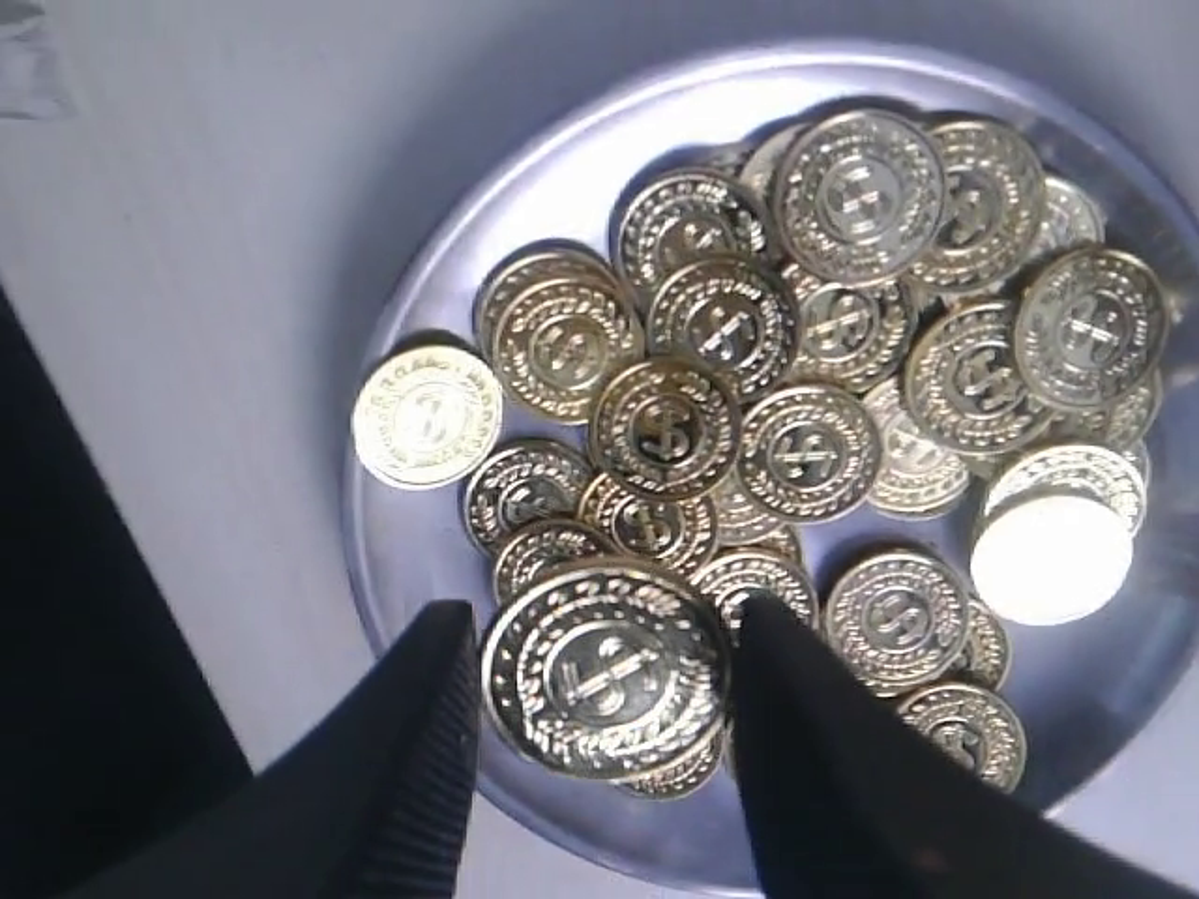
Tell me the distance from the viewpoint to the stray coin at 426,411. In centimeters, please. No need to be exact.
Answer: 20 cm.
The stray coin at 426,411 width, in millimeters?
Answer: It's about 32 mm across.
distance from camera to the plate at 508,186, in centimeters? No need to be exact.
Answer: Depth: 19 cm.
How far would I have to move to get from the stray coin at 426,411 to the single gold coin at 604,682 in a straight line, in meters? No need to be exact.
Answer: About 0.10 m apart.
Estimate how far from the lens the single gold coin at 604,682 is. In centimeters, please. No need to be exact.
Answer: Depth: 11 cm.
